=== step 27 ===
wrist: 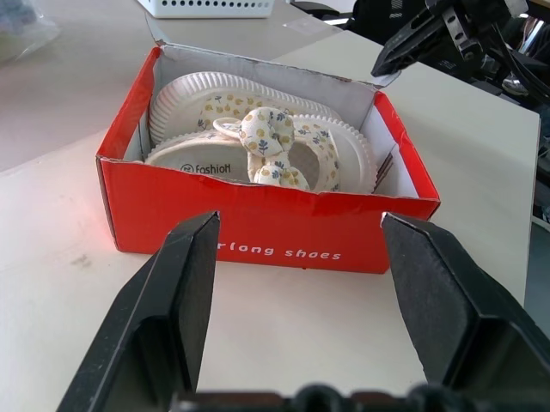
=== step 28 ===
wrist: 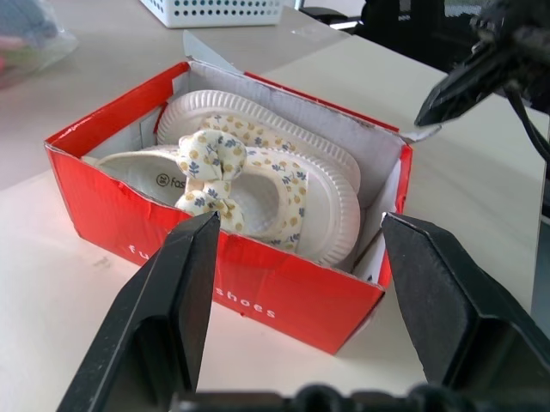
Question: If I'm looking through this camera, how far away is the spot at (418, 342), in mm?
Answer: 79 millimetres.

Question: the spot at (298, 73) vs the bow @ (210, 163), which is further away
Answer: The spot at (298, 73), I'd say.

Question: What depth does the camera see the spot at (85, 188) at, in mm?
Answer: Looks like 162 millimetres.

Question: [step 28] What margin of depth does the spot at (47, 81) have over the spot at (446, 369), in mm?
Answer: Around 242 millimetres, I think.

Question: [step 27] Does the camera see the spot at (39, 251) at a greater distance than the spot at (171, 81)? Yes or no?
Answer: no

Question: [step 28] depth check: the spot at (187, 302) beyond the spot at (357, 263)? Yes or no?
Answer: no

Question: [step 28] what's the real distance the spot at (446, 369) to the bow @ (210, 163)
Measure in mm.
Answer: About 115 millimetres apart.

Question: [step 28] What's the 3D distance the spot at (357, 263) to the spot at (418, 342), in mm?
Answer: Looks like 128 millimetres.

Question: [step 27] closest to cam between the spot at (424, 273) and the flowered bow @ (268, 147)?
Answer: the spot at (424, 273)

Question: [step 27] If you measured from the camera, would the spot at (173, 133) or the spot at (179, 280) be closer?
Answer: The spot at (179, 280), I think.

